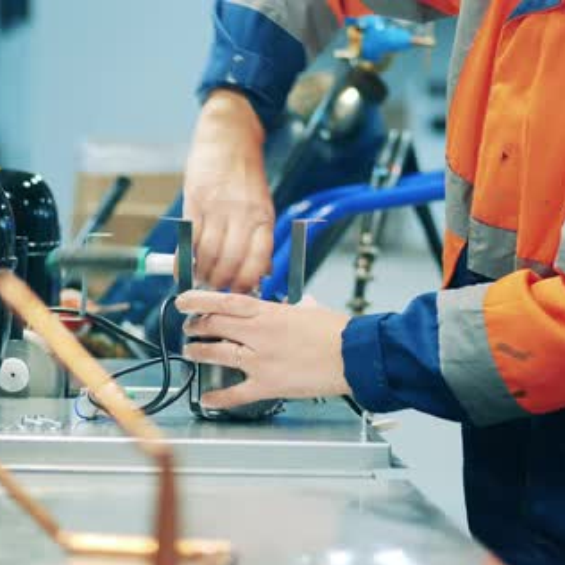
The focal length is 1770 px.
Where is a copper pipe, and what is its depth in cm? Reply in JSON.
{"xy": [79, 362], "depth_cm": 118.5}
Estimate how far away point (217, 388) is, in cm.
176.7
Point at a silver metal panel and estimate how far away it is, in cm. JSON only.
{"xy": [188, 437], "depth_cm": 170.6}
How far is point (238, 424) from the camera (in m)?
1.78
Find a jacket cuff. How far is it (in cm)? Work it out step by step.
Location: (367, 363)
Opposite edges: (356, 317), (378, 412)
Size in pixels = √((378 − 356)² + (412 − 317)²) = 98 px
Physical size ≈ 9.0 cm
Depth = focal length × physical size ÷ size in pixels = 1770 × 9.0 ÷ 98 = 162.6 cm
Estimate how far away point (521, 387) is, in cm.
161.6
